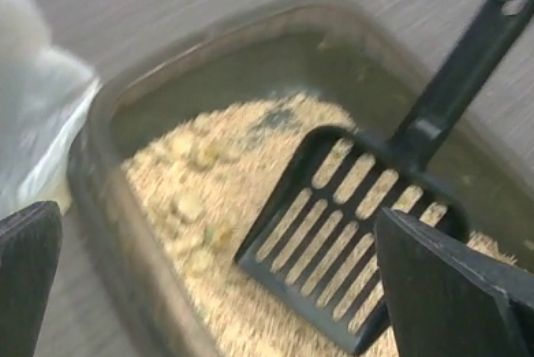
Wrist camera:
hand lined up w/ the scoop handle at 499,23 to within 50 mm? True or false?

False.

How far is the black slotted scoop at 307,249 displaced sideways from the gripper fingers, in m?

0.050 m to the right.

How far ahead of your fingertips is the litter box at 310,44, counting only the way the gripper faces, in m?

About 0.266 m.

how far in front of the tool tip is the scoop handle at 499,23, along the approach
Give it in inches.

About 4.6 in.

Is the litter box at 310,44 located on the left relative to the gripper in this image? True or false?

False.

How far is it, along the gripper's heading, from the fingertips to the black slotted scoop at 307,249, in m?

About 0.073 m.

